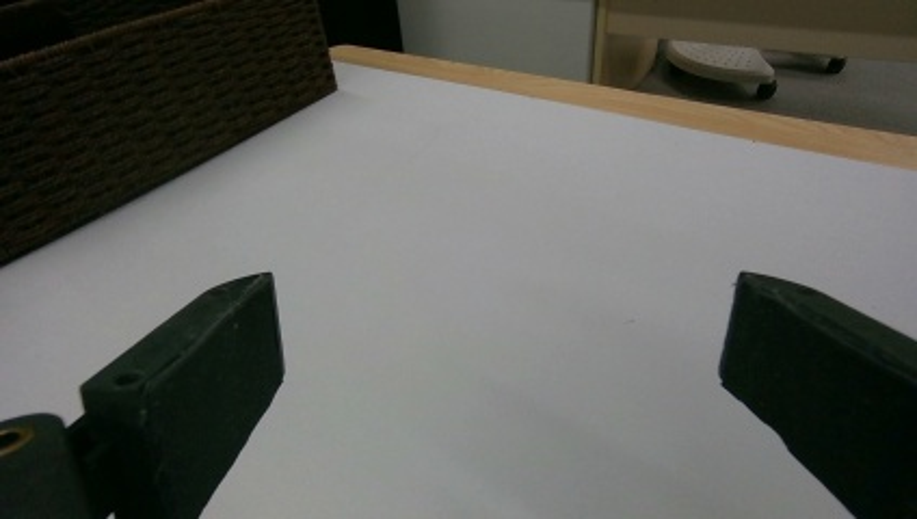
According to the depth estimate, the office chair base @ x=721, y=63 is 62 inches from the camera.
